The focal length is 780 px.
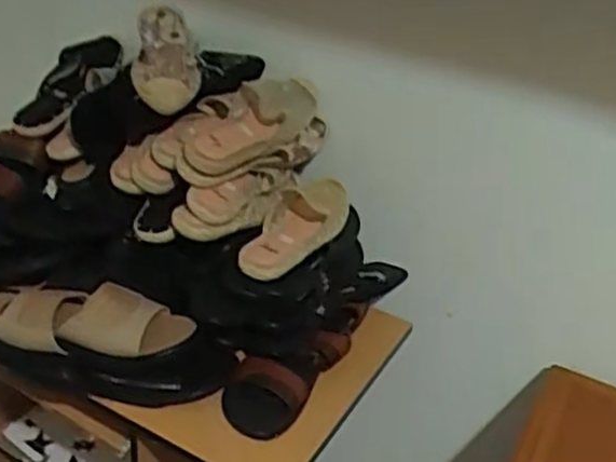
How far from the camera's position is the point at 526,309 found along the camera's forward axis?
113.8 cm

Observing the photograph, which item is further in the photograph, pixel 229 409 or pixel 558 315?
pixel 558 315

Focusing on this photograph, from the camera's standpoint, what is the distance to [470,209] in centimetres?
109.4

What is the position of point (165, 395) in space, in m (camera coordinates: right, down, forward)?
(-0.180, 0.208, 0.981)

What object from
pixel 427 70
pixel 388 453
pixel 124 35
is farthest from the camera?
pixel 388 453

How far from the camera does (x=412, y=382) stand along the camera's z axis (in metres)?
1.31

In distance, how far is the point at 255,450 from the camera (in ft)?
3.16

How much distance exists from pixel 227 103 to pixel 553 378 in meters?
0.61

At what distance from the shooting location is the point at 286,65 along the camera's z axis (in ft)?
3.57

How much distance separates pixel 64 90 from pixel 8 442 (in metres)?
0.73

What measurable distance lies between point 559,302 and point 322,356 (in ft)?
1.15

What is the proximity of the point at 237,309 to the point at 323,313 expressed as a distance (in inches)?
5.90

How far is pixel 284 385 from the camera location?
974 mm

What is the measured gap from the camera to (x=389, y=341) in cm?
114.7

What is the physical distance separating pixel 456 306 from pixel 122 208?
524 mm

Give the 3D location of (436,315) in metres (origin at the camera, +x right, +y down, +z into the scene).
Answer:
(0.201, 0.133, 1.222)

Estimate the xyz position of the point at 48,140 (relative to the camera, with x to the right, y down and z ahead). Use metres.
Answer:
(-0.359, -0.124, 1.066)

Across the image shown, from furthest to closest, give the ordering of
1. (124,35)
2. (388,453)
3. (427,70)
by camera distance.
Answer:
(388,453) → (124,35) → (427,70)

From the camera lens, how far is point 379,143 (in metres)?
1.09

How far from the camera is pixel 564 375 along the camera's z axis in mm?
1126

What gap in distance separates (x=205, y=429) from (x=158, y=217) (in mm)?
275

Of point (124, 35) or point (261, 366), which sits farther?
point (124, 35)

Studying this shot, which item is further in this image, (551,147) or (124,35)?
(124,35)
